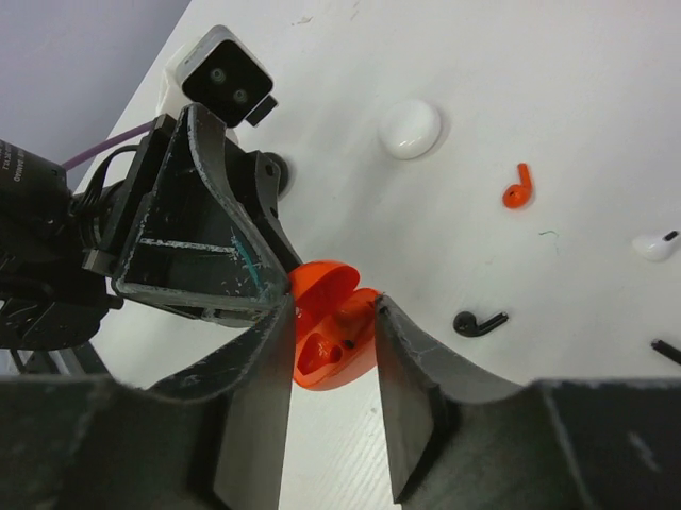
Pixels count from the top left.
Jaw opening for the round white case @ 410,128? Report lengths in m. Roughly is fine. Reply in plain English.
Answer: The span of the round white case @ 410,128 from edge to edge is 0.05 metres.
Which is nearer to us in this shot, the white earbud @ 654,245 or the orange-red earbud @ 518,188? Reply in plain English.
Answer: Comparing how far the white earbud @ 654,245 and the orange-red earbud @ 518,188 are from the camera, the nearer is the white earbud.
Next: the orange-red charging case @ 328,285 or the black earbud @ 479,322, which is closer to the camera? Reply in plain English.
Answer: Between the black earbud @ 479,322 and the orange-red charging case @ 328,285, the nearer to the camera turns out to be the orange-red charging case.
How far does the camera sit from the round white case @ 410,128? Report lengths in m. Roughly is fine. Reply in plain English.
Answer: Along the camera's viewing axis, the round white case @ 410,128 is 0.31 metres out.
